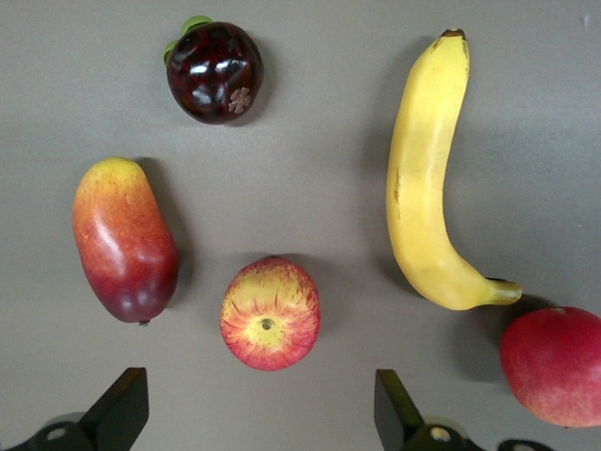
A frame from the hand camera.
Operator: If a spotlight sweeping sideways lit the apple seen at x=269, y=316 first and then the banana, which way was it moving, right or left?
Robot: right
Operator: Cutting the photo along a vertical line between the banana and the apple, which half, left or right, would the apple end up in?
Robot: left
